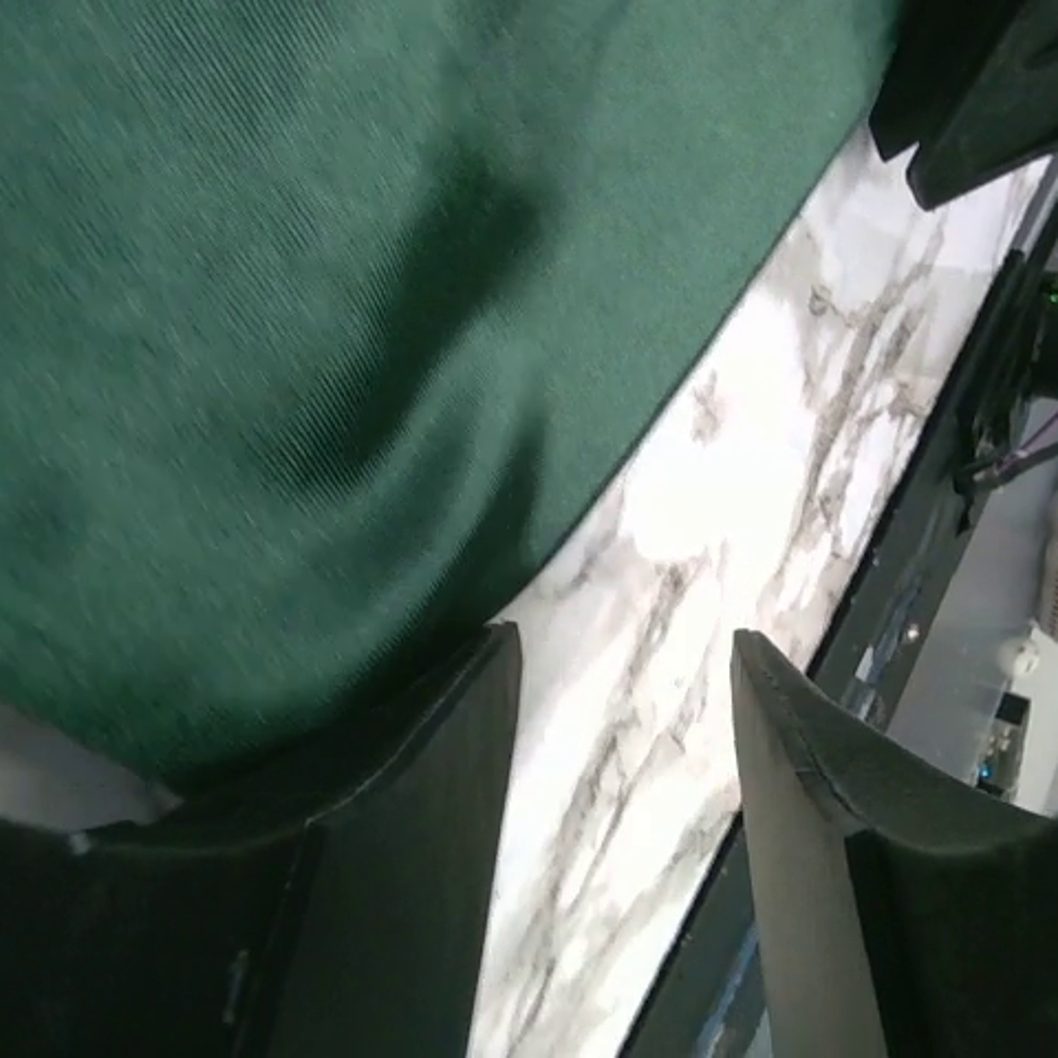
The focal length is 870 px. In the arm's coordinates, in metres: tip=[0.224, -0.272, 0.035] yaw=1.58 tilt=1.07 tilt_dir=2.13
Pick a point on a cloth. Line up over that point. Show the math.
Cloth: pixel (329, 292)
Where the gripper would land: (530, 618)
Gap right in the picture ≈ -0.037 m
Gap up in the picture ≈ 0.062 m
Picture right, in the arm's axes = (cos(yaw), sin(yaw)) = (cos(1.58), sin(1.58)) = (-0.009, 1.000)
Picture up, in the arm's axes = (-sin(yaw), cos(yaw)) = (-1.000, -0.009)
Move = gap right × picture right + gap up × picture up = -0.037 × (-0.009, 1.000) + 0.062 × (-1.000, -0.009) = (-0.062, -0.038) m
Target = tip + move = (0.224, -0.272) + (-0.062, -0.038) = (0.162, -0.310) m
Distance to move = √((-0.062)² + (-0.038)²) = 0.073 m
Lined up already (within 0.02 m)? 0.073 ≥ 0.02, so no
